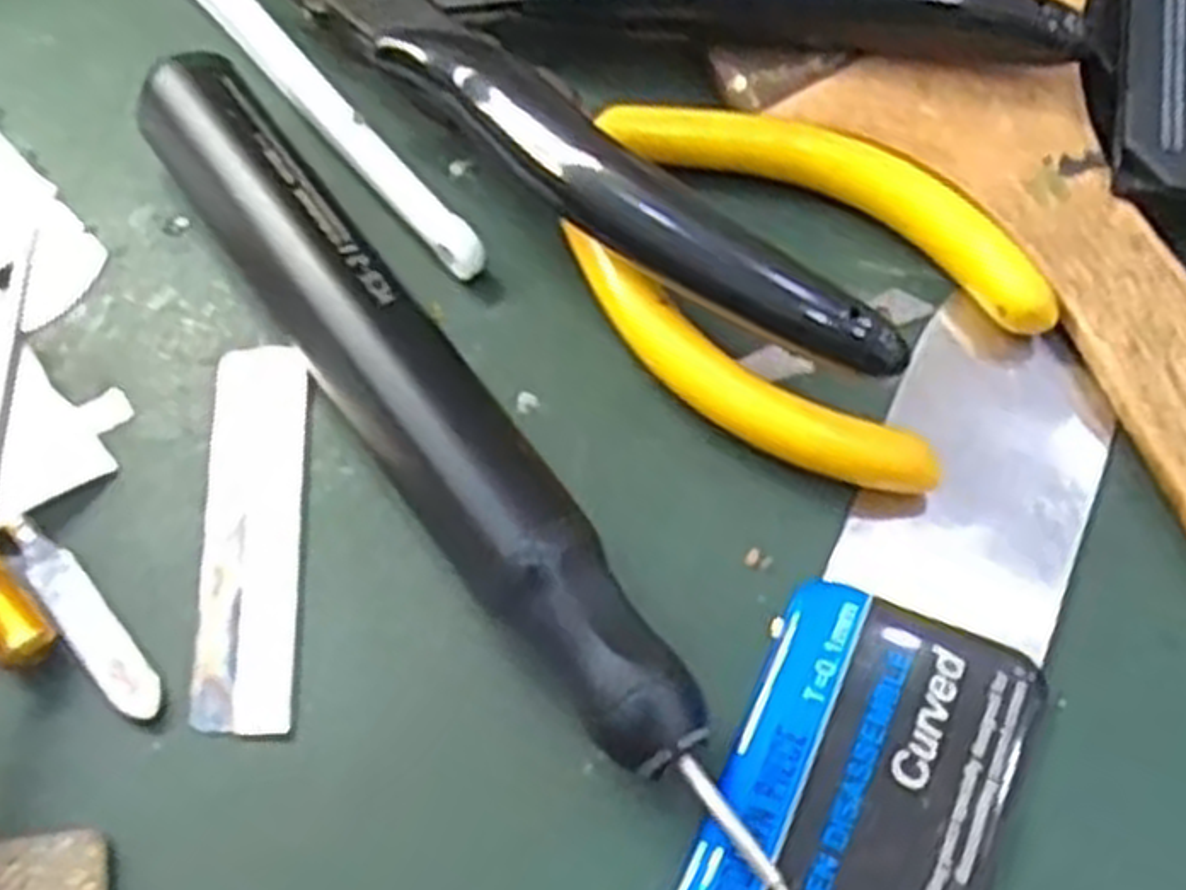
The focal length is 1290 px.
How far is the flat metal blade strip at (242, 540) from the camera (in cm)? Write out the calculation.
Edges: (261, 347), (239, 737)
Physical size ≈ 5.3 cm
Size in the image = sqrt((261 - 239)^2 + (737 - 347)^2) = 391 px
Distance = focal length * physical size / size in the image = 1290 * 5.3 / 391 = 17.5 cm
